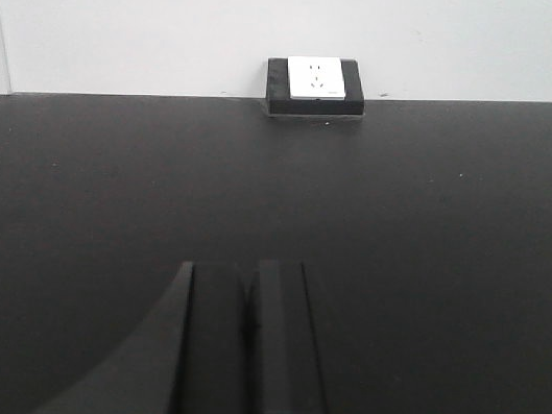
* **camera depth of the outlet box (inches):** 31.0
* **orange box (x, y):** Orange box not visible.
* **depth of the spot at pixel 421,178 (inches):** 23.8
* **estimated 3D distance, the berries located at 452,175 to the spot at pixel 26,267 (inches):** Berries not visible.
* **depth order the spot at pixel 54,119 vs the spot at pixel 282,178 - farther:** spot at pixel 54,119
